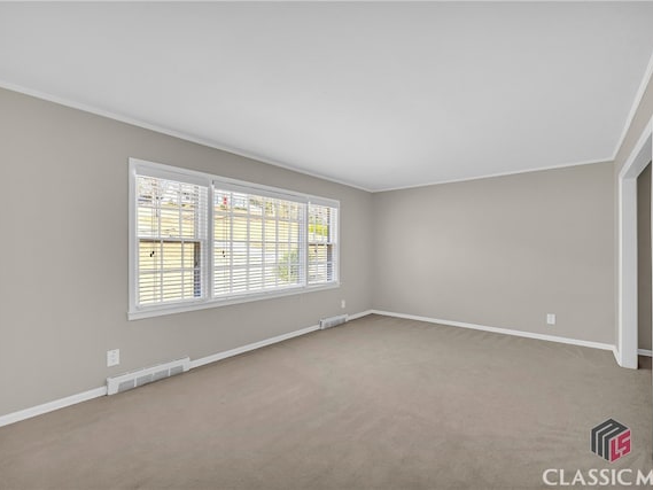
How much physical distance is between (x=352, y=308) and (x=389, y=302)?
0.78 metres

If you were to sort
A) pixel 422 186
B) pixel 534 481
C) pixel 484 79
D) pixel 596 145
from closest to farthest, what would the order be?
pixel 534 481 → pixel 484 79 → pixel 596 145 → pixel 422 186

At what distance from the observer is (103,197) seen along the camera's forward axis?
9.43 feet

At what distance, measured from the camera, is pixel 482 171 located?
502cm

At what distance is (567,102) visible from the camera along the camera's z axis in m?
2.72

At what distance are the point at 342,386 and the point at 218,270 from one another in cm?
187

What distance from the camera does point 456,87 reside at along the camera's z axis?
2443mm

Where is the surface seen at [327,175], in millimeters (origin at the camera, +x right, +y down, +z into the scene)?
(13, -1115, 5256)

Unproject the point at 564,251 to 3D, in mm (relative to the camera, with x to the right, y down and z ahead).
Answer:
(3280, 96, 4649)

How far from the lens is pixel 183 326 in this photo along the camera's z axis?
3.45 m

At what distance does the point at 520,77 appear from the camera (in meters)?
2.30

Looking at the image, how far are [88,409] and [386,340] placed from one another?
11.3 ft

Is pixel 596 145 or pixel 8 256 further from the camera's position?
pixel 596 145

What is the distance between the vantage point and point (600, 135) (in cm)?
351

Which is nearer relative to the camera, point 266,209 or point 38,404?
point 38,404

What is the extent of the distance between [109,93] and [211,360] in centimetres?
278

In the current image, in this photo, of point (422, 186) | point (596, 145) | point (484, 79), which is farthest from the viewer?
point (422, 186)

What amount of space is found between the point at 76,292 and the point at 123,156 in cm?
127

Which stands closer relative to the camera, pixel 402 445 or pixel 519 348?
pixel 402 445

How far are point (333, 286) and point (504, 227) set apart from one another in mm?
2815

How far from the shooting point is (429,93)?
2.53 metres

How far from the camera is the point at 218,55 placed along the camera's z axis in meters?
2.02

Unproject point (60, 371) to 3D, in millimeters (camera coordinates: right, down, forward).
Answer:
(-2158, 1023, 2610)
